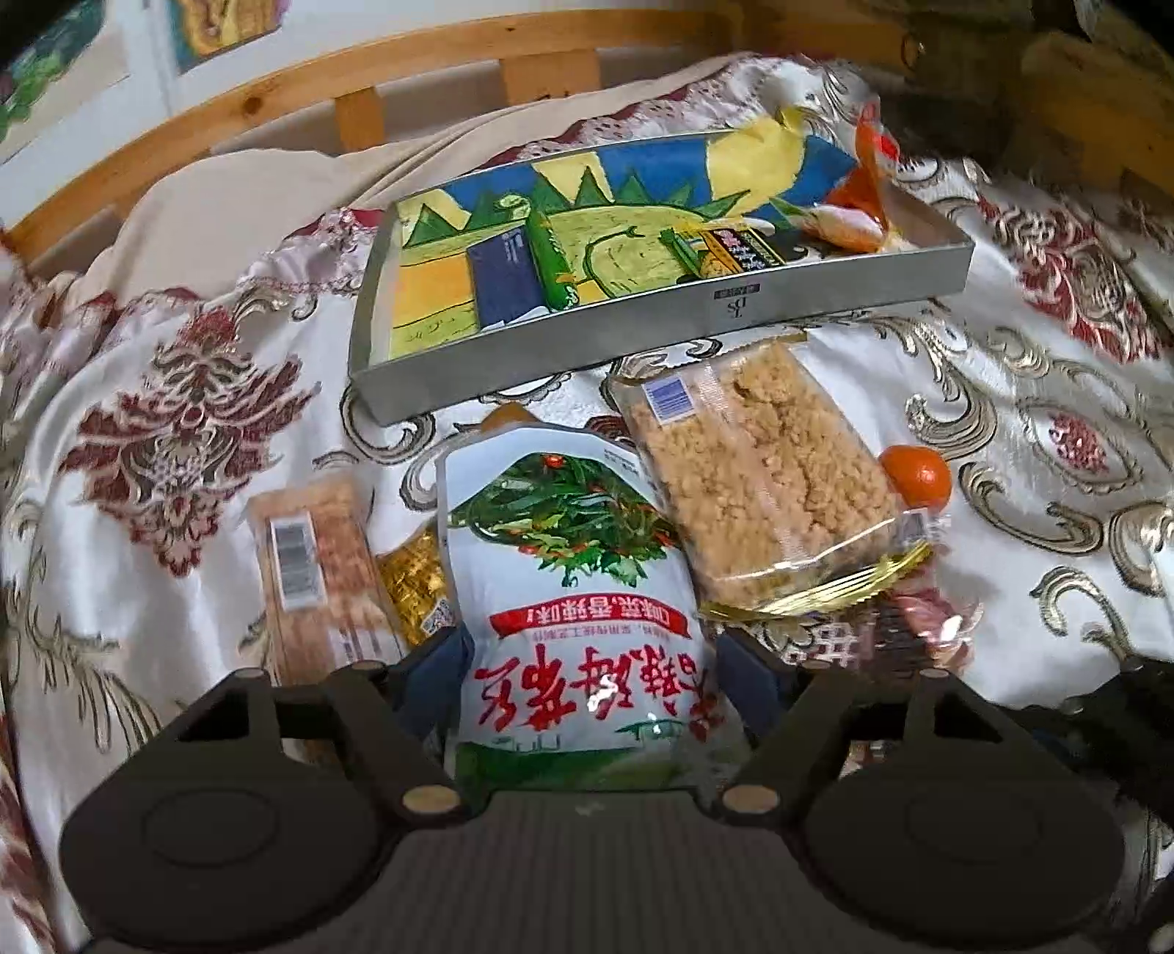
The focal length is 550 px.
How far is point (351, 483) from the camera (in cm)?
16.8
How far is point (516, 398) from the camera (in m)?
0.245
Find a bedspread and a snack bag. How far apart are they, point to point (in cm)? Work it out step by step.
Bedspread: pixel (173, 382), depth: about 25.6 cm
Snack bag: pixel (588, 684), depth: about 12.5 cm
Difference in the image plane: about 28.5 cm
Depth difference = 25.6 - 12.5 = 13.1 cm
Distance = sqrt(difference in the image plane^2 + depth difference^2) = sqrt(28.5^2 + 13.1^2) = 31.4 cm
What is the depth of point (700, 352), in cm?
24.2
